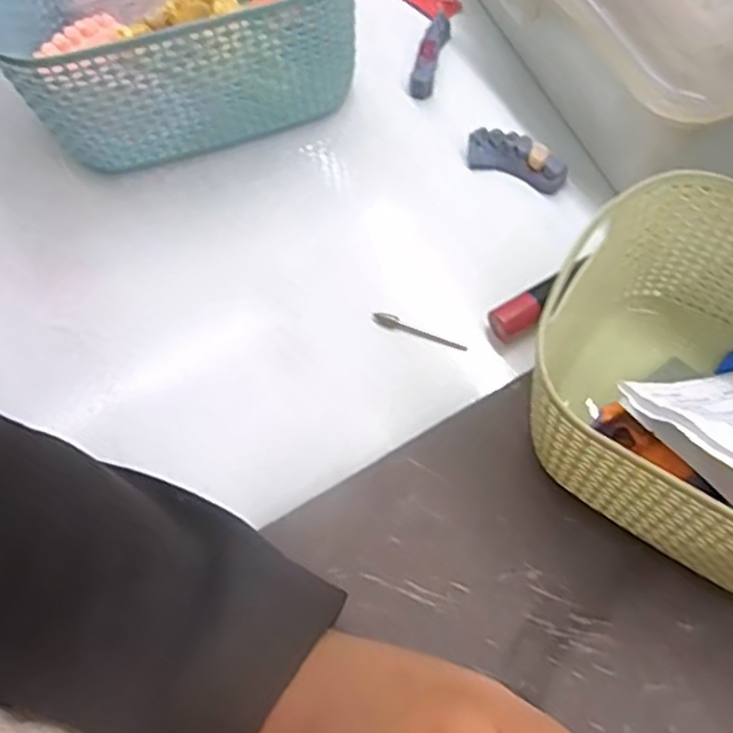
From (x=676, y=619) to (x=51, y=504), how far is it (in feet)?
0.759

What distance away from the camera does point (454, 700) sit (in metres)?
0.198

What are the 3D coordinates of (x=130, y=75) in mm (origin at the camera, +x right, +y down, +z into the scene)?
(-100, -124, 325)

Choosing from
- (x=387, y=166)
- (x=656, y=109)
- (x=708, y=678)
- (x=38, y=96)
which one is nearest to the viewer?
(x=708, y=678)

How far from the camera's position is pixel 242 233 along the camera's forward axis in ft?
1.203

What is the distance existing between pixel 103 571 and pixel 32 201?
20.4cm

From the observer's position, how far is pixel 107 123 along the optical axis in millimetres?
348

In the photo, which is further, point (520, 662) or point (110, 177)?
point (110, 177)

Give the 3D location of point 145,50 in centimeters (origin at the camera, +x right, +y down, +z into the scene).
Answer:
(-9.1, -13.1, 31.5)

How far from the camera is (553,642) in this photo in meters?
0.277

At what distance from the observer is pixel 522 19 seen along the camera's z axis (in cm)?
35.9

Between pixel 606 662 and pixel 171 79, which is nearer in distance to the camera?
pixel 606 662

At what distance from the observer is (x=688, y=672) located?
0.875 ft

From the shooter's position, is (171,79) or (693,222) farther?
(171,79)

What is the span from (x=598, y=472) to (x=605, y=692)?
85mm

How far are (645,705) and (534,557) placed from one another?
6.4cm

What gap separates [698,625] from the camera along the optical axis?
0.272m

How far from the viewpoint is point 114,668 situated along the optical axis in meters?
0.277

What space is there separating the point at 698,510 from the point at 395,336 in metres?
0.157

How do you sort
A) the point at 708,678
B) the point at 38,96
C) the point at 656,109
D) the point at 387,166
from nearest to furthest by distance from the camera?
the point at 708,678 < the point at 656,109 < the point at 38,96 < the point at 387,166

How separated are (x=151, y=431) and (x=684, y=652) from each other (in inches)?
9.02

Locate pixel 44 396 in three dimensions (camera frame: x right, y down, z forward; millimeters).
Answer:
(-139, 13, 337)

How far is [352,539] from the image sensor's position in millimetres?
297
